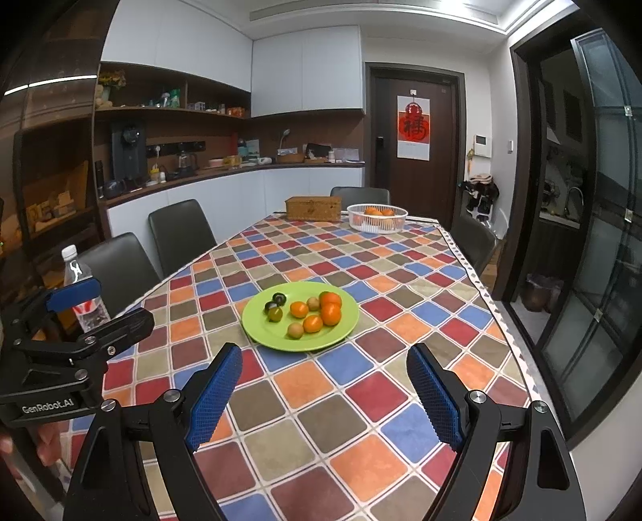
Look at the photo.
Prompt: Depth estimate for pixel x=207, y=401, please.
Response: About 7.6 centimeters.

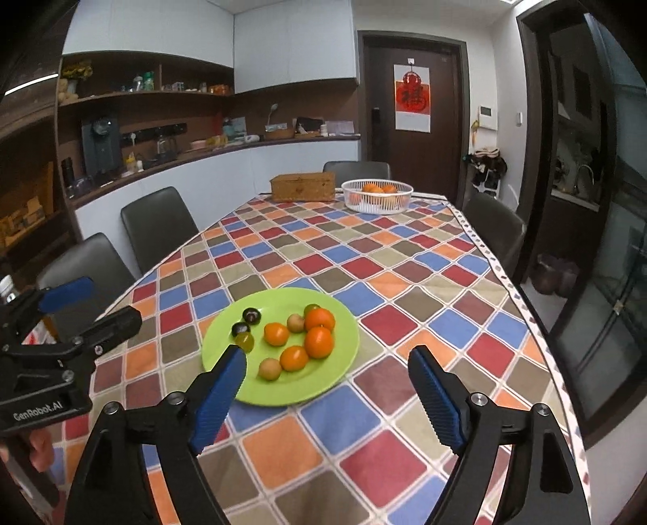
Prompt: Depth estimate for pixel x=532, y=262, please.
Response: About 149.4 centimeters.

